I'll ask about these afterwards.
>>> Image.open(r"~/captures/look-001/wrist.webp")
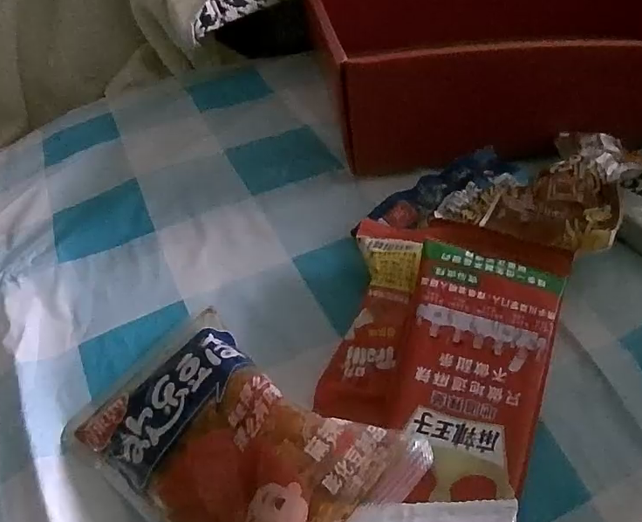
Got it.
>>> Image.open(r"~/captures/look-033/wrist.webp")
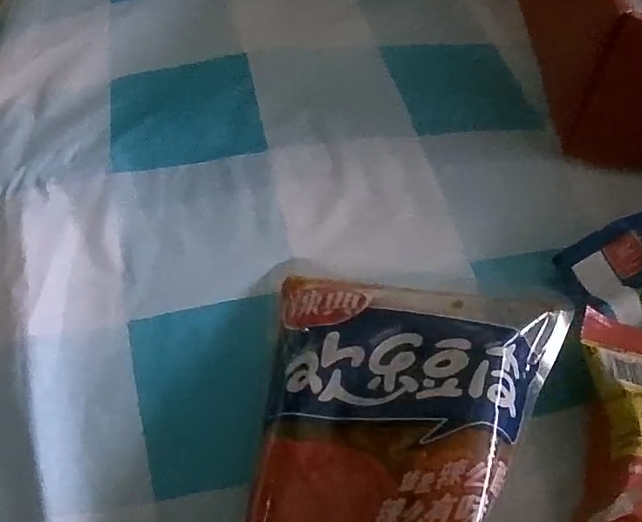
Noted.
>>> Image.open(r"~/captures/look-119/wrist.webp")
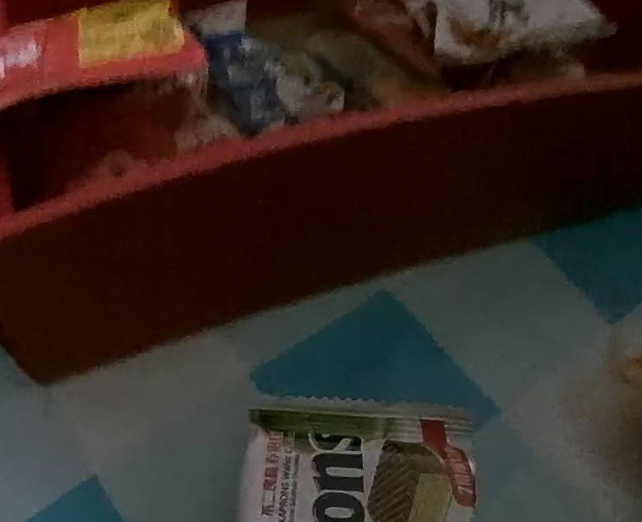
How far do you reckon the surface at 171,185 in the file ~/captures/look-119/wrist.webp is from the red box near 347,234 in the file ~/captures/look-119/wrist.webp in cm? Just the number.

6

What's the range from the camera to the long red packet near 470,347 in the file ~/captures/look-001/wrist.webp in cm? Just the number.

24

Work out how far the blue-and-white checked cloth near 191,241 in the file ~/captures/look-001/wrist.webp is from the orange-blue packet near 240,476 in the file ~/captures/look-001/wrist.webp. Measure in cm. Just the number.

15

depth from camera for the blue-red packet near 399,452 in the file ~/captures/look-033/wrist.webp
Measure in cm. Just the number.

14

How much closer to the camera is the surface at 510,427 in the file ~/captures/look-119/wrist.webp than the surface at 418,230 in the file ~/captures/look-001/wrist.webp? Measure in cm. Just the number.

10

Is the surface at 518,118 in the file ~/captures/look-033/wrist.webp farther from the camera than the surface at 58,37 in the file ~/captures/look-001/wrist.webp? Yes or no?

No.

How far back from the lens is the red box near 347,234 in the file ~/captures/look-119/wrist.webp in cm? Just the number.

19

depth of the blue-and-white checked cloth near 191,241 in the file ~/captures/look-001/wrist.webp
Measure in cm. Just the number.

33

